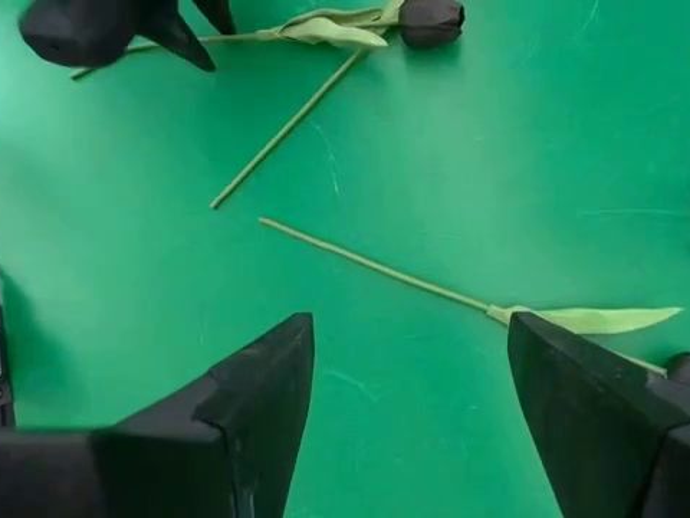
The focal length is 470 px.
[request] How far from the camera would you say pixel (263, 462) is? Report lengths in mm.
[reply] 74 mm
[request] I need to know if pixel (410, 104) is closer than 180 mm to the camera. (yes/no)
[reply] no
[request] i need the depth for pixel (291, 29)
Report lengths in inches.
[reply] 14.9 in
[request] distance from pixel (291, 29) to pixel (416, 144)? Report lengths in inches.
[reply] 5.5 in
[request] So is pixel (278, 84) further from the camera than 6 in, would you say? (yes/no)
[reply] yes
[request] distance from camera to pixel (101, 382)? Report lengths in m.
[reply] 0.389 m
